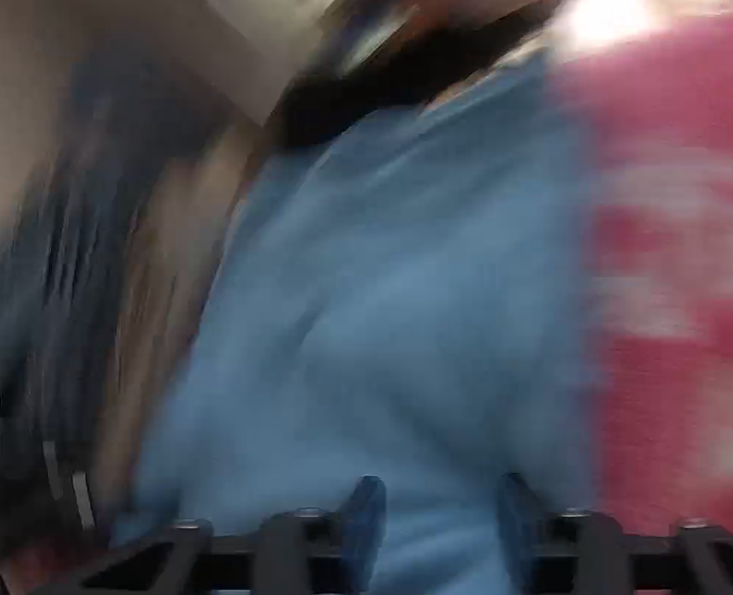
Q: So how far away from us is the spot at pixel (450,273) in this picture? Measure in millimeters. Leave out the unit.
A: 194
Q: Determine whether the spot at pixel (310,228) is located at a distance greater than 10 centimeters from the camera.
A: yes
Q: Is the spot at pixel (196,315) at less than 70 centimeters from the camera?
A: yes
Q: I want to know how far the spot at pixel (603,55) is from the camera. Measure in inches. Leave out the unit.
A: 9.7
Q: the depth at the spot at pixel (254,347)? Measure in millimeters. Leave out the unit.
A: 265
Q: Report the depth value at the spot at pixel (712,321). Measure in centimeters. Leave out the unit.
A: 13.5
